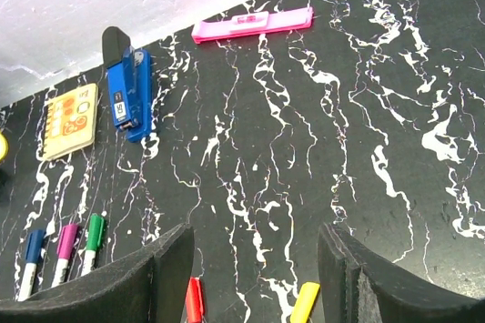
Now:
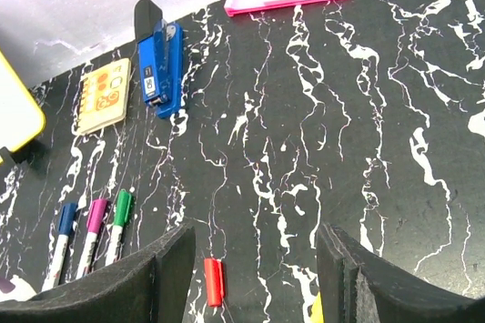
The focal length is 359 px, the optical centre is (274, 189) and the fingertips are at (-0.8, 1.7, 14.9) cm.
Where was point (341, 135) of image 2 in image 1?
[309, 153]
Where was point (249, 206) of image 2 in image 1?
[225, 224]
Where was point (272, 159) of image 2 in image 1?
[245, 178]
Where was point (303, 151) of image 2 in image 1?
[274, 170]
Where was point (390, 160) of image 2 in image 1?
[355, 176]
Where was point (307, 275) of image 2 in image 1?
[283, 287]
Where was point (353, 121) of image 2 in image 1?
[319, 141]
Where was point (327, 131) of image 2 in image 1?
[295, 150]
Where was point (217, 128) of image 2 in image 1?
[189, 150]
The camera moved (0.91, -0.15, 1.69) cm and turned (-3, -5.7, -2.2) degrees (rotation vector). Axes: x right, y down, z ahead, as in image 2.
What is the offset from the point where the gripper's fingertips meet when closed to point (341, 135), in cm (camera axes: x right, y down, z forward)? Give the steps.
Match in image 1: (309, 153)
Lens distortion: small
Corrected for the turn = (309, 153) rotated by (3, 5.7, 2.2) degrees = (348, 135)
Shift in x = 348 − 341 = 7 px, too small to triangulate
Depth ≈ 32.5 cm
Right of the camera = (x − centre x) × depth ÷ focal length = (341 − 274) × 32.5 ÷ 359 = 6.1 cm
Down from the camera = (y − centre y) × depth ÷ focal length = (135 − 189) × 32.5 ÷ 359 = -4.9 cm
From the fingertips = (right, down, depth) − fingertips = (6.1, -4.9, 32.5) − (-0.8, 1.7, 14.9) = (6.9, -6.6, 17.6) cm
Between the fingers? no
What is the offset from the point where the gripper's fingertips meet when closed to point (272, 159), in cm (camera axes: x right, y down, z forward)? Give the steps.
Match in image 1: (245, 178)
Lens distortion: small, but the shift is too small to rely on once the turn is undone
Depth ≈ 34.6 cm
Right of the camera = (x − centre x) × depth ÷ focal length = (272 − 274) × 34.6 ÷ 359 = -0.2 cm
Down from the camera = (y − centre y) × depth ÷ focal length = (159 − 189) × 34.6 ÷ 359 = -2.9 cm
From the fingertips = (right, down, depth) − fingertips = (-0.2, -2.9, 34.6) − (-0.8, 1.7, 14.9) = (0.6, -4.6, 19.7) cm
Between the fingers? no
